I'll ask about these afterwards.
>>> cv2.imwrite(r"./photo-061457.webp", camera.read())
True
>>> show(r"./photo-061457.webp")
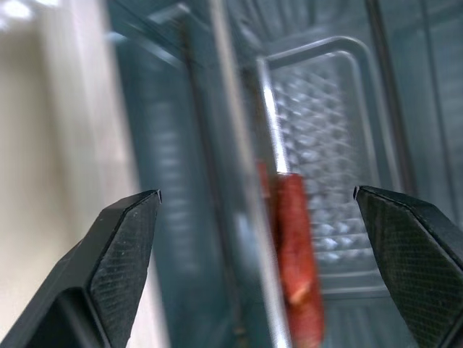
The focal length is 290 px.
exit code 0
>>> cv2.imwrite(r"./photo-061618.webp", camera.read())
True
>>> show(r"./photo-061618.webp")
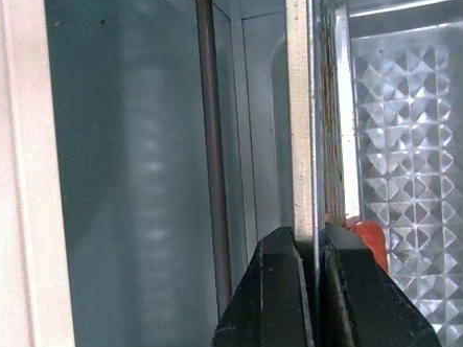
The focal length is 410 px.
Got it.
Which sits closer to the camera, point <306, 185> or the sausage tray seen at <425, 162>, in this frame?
point <306, 185>
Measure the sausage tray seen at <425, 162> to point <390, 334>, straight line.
28.9 centimetres
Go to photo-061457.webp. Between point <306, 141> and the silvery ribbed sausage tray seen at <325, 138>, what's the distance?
2.1 centimetres
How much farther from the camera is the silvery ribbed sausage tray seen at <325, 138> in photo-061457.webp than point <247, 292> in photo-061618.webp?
24.8 centimetres
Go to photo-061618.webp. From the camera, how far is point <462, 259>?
30.6 centimetres
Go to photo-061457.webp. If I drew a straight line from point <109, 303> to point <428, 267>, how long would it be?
7.3 centimetres
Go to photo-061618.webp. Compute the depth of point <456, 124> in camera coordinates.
30.9 centimetres
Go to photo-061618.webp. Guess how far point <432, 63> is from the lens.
31.5 centimetres
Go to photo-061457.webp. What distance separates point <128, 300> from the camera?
6.7 centimetres
